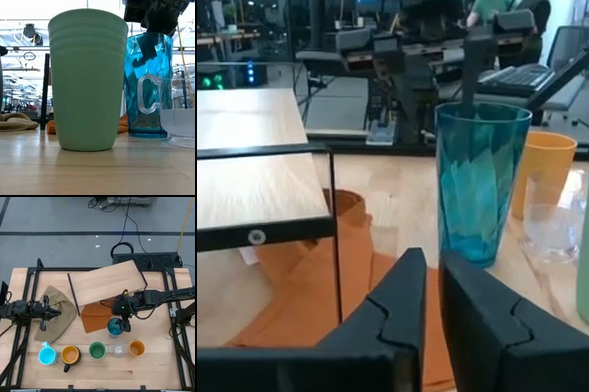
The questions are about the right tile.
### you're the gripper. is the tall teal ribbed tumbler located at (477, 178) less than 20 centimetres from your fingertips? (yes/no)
no

